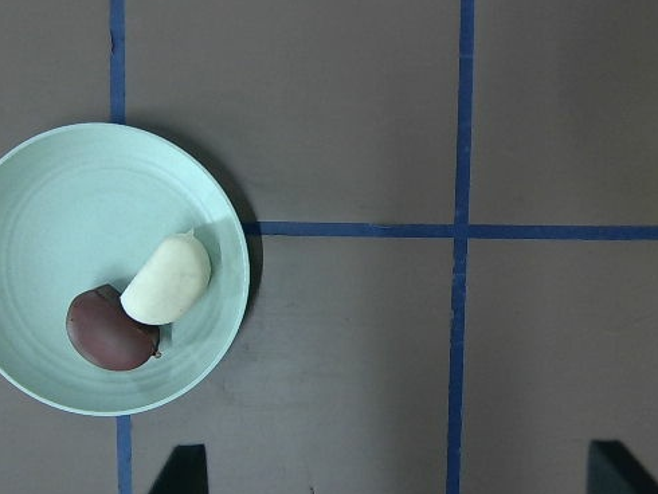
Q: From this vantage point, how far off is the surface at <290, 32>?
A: Close to 0.430 m.
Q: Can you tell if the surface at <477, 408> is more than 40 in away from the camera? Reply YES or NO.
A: NO
